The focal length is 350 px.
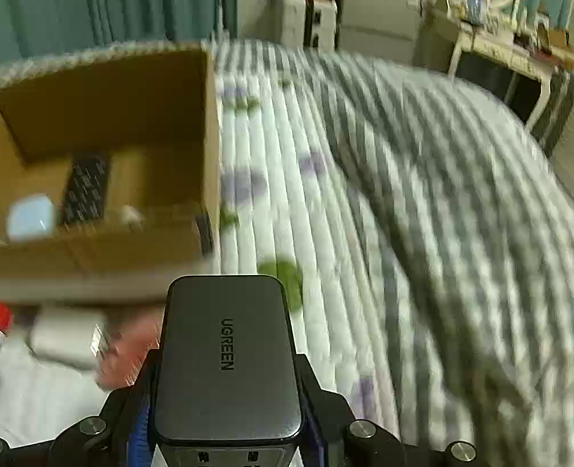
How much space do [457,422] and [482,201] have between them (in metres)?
0.158

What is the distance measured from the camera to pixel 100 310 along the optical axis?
223mm

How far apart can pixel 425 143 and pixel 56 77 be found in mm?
338

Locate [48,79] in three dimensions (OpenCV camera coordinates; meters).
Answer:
(-0.208, -0.150, 0.245)

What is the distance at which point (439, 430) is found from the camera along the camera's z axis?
167 mm

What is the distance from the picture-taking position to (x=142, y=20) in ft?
5.763

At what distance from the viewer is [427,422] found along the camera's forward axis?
17.3 cm

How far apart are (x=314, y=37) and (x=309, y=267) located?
1615 millimetres

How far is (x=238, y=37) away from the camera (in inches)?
74.97

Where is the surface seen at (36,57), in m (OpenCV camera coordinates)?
(-1.122, -0.886, 1.193)

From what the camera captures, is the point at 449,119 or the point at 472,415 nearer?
the point at 472,415

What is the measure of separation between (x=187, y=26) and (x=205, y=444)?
7.467ft

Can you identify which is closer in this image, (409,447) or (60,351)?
(409,447)

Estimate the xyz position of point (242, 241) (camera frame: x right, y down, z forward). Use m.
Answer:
(-0.035, 0.006, 0.277)

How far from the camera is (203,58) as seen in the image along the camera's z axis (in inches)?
10.64

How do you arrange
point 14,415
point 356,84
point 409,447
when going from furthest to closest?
point 356,84 → point 14,415 → point 409,447

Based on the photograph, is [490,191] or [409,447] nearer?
[409,447]

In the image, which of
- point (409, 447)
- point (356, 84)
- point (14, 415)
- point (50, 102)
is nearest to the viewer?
point (409, 447)

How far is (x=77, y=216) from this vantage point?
0.262 m

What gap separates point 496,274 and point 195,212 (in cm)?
19.7

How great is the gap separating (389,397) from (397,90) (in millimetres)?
309

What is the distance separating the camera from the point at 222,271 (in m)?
0.263

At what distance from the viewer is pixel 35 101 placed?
0.256 m
